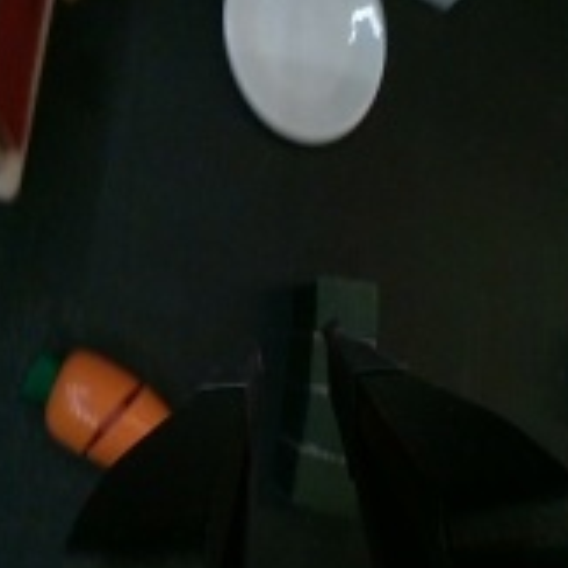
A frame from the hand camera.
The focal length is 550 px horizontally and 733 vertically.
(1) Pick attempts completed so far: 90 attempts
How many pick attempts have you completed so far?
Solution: 90 attempts
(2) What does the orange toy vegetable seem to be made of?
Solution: Painted wood or hard plastic
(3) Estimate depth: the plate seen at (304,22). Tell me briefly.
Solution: It's roughly 0.336 m from the lens.
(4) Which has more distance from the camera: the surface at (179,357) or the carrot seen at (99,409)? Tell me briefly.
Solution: It's the surface at (179,357).
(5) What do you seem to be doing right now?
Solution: I seem to be lining up my gripper to pick up the dark green block.
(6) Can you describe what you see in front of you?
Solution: A dimly lit dark surface holds a toy carrot with a green top, a glossy white oval plate-like object, and a long dark green block with pale lines across it. Part of a red object with a pale edge shows at the upper left. Your two dark gripper fingers reach in from the bottom, around the green block.
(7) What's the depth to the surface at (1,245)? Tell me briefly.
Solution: 0.283 m.
